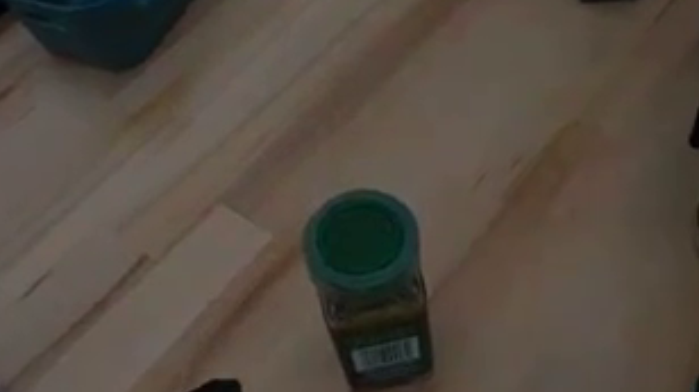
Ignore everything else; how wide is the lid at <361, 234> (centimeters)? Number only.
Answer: 4.3
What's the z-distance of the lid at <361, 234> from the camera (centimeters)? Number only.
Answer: 28.4
